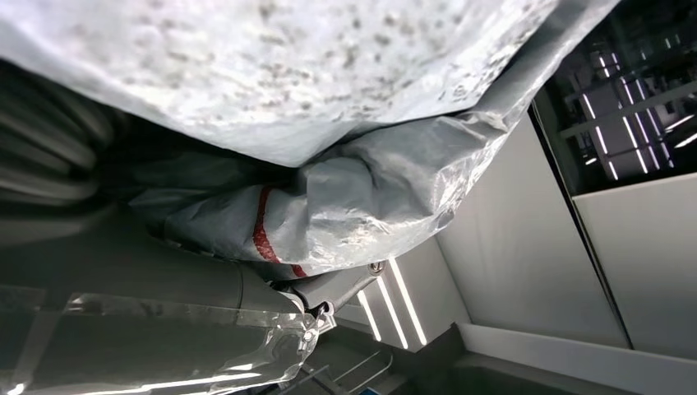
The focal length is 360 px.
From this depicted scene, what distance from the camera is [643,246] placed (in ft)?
8.63

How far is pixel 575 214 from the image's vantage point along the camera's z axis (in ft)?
9.32
